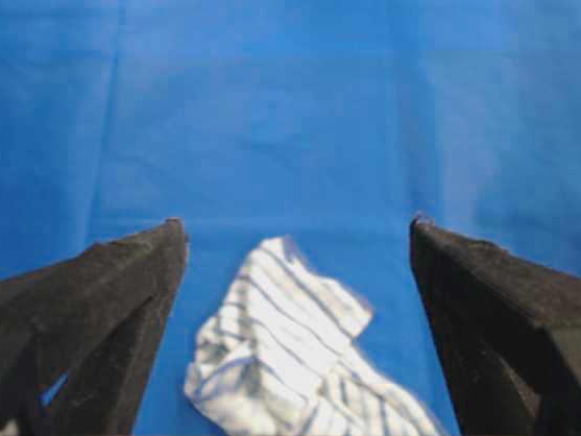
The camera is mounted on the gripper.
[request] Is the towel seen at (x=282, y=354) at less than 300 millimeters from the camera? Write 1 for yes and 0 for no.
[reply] 0
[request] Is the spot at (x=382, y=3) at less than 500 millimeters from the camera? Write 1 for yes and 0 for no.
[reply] 0
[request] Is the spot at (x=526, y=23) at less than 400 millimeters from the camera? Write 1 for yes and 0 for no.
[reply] 0
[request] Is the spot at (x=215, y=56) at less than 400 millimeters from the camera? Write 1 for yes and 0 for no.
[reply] 0
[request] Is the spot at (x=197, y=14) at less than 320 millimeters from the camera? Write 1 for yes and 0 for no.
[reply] 0
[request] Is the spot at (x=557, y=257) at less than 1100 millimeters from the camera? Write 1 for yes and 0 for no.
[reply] 1
